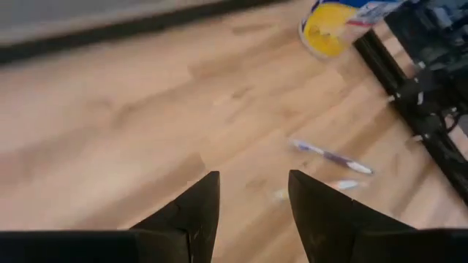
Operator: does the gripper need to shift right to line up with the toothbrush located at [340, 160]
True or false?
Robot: true
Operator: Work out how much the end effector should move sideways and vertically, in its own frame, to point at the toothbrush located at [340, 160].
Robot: In the gripper's own frame, pointing the fingers straight at the toothbrush located at [340, 160] calls for a shift of 18 centimeters to the right and 13 centimeters down.
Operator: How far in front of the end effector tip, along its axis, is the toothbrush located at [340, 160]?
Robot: The forward offset of the toothbrush located at [340, 160] from the gripper's fingertips along the gripper's axis is 28 centimeters.
